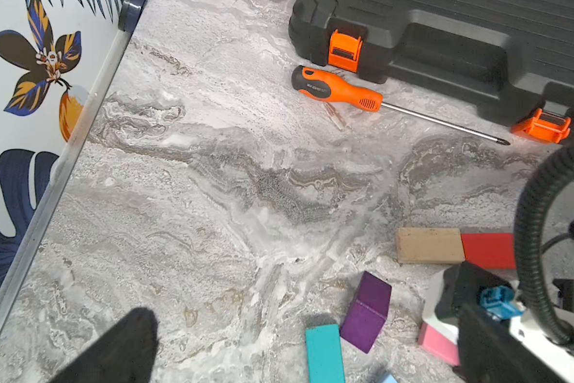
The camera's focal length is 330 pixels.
The span of the purple block from edge to edge is 0.031 m.
The teal brick at column 322, row 339 is at a depth of 0.282 m.
